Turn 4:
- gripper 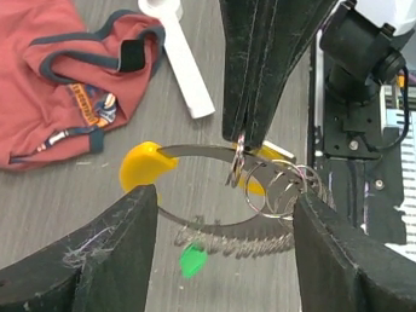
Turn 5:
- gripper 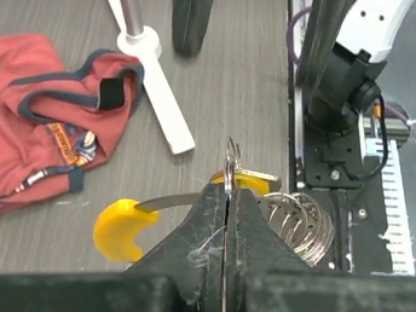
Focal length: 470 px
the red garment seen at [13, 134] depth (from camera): 22.5 in
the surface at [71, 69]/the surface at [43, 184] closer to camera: The surface at [43, 184]
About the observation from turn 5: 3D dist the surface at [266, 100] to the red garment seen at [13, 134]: 12.5 in
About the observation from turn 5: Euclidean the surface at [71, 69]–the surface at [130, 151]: 6.3 in
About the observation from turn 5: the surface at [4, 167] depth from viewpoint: 21.7 in
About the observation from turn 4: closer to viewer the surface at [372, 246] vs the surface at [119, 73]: The surface at [372, 246]
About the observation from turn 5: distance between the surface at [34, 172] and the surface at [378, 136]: 16.4 in
